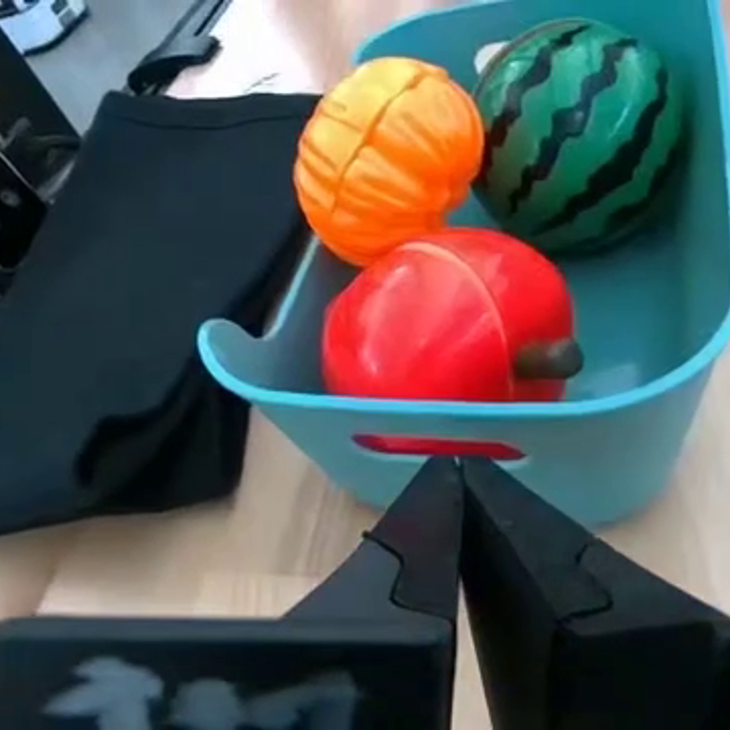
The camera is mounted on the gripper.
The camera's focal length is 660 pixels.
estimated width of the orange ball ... 5.1 cm
